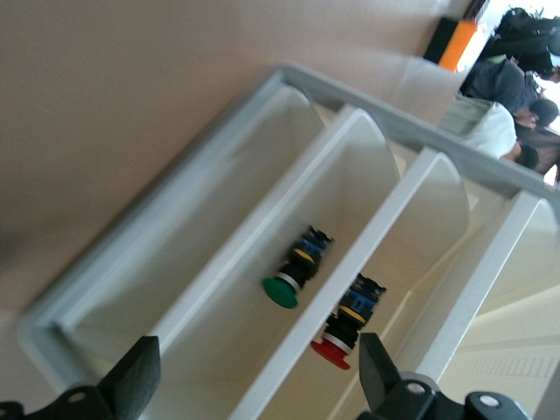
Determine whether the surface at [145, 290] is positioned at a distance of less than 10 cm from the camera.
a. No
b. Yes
a
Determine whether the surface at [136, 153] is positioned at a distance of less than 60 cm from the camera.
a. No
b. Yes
b
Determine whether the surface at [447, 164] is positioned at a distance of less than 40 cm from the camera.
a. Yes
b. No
a
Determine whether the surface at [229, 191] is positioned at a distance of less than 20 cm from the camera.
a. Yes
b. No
b
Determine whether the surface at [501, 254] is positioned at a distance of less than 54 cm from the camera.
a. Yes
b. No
a
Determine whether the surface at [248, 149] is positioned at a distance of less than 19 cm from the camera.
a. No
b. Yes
a
